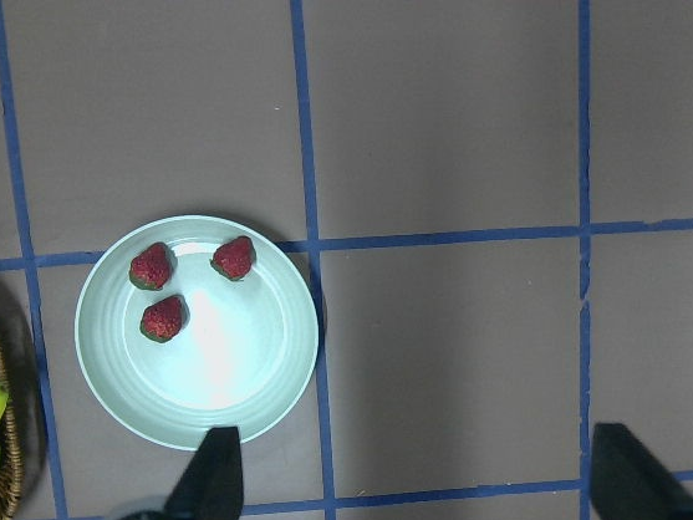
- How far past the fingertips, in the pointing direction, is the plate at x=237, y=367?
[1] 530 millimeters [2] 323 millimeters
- 2
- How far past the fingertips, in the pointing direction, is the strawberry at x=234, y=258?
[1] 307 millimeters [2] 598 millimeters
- 1
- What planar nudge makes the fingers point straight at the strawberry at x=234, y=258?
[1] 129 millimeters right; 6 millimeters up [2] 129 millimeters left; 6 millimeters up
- 2
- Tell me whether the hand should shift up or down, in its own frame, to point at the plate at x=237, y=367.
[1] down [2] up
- 1
